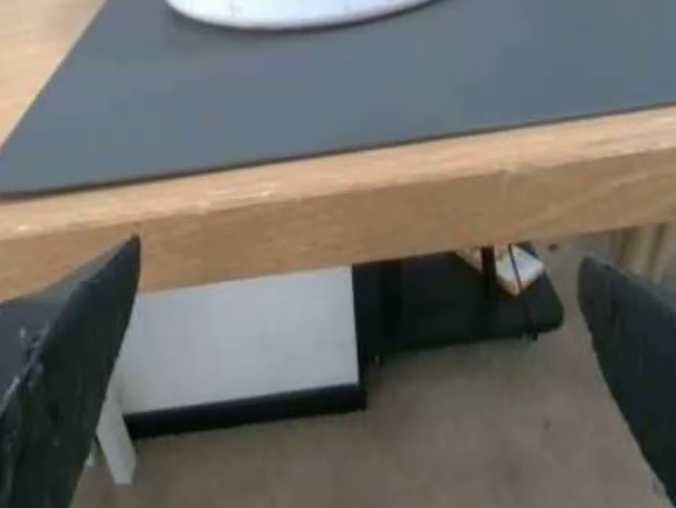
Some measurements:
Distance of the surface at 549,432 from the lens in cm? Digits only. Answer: 107.1
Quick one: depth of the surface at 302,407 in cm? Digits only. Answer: 112.9
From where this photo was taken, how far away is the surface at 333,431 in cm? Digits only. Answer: 111.1
